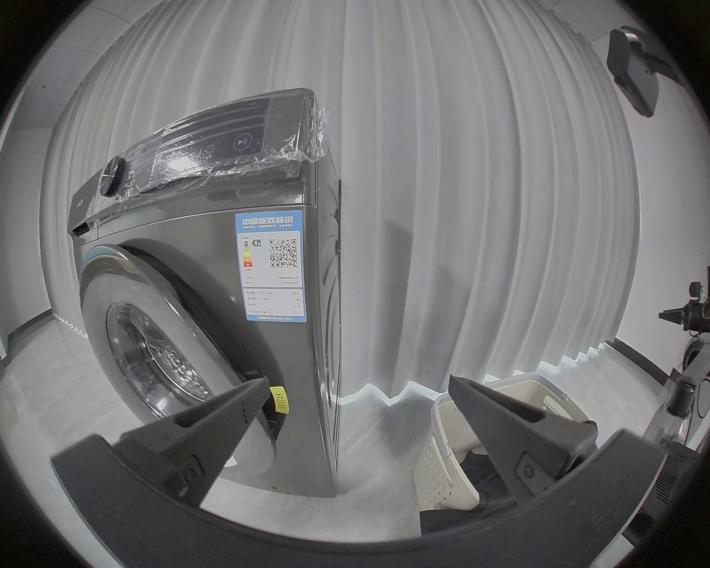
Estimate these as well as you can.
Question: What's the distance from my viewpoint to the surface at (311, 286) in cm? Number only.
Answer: 19.0

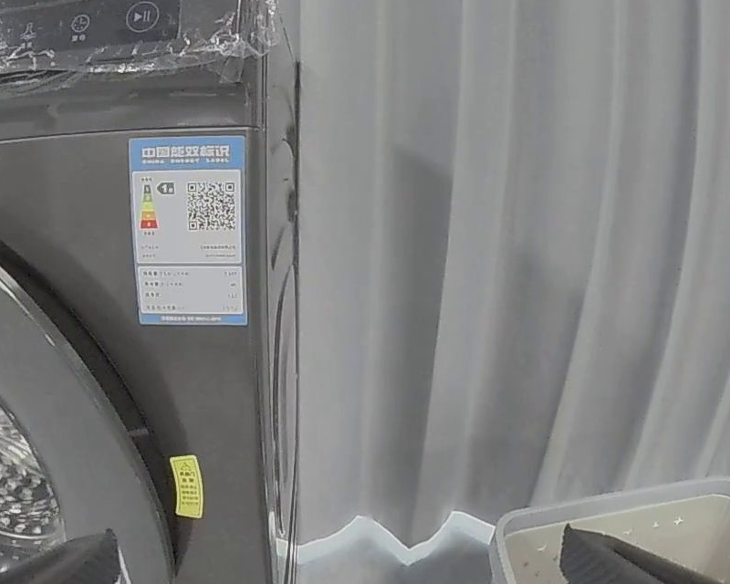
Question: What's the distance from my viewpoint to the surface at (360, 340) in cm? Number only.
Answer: 79.7

